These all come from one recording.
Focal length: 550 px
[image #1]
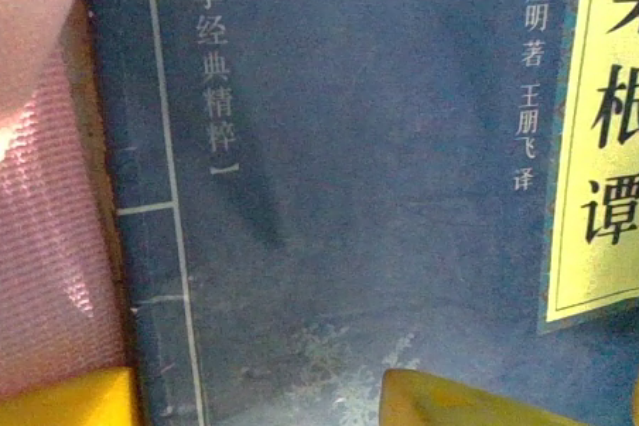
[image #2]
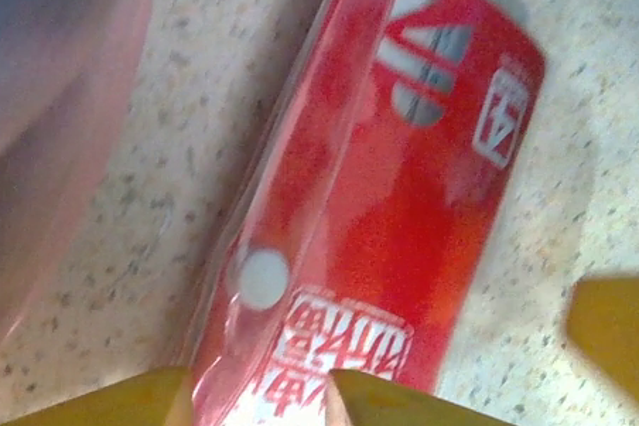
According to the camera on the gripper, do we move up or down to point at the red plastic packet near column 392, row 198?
up
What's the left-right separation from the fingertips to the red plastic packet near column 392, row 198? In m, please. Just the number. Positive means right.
0.032
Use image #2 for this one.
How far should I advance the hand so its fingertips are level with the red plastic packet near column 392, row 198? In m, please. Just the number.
0.049
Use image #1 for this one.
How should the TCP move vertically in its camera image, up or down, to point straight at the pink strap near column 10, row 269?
up
